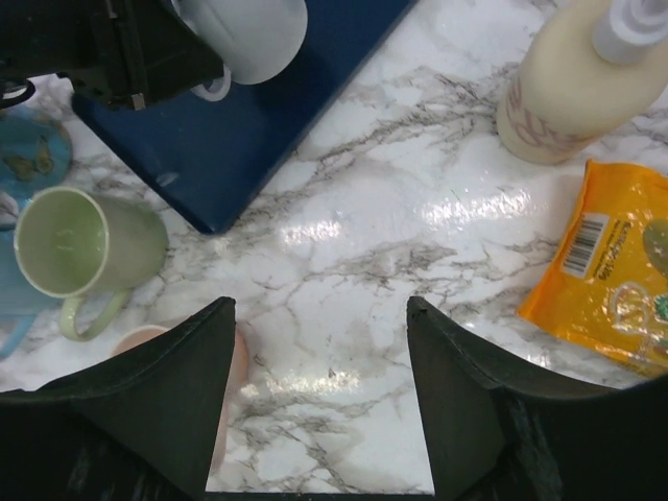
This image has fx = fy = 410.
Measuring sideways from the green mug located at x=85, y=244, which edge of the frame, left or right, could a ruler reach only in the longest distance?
right
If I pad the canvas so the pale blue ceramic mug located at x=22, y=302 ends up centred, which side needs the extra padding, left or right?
left
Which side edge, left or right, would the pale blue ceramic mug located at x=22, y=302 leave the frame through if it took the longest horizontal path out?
right
